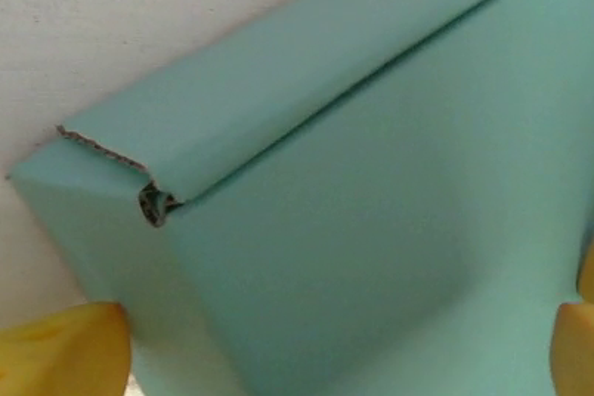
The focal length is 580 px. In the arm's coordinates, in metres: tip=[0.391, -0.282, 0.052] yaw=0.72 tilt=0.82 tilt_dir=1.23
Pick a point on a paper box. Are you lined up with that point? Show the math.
Paper box: at (337, 212)
Where the gripper would land if lowered straight down: (349, 330)
Offset right in the picture ≈ -0.010 m
Offset up in the picture ≈ 0.023 m
Picture right, in the arm's axes = (cos(yaw), sin(yaw)) = (cos(0.72), sin(0.72)) = (0.752, 0.659)
Picture up, in the arm's axes = (-sin(yaw), cos(yaw)) = (-0.659, 0.752)
Move = offset right · picture right + offset up · picture up = -0.010 · (0.752, 0.659) + 0.023 · (-0.659, 0.752) = (-0.023, 0.011) m
Goal = tip + move = (0.391, -0.282) + (-0.023, 0.011) = (0.368, -0.271) m
Distance to move = √((-0.023)² + 0.011²) = 0.025 m
Lined up (within 0.02 m)? 0.025 ≥ 0.02, so no
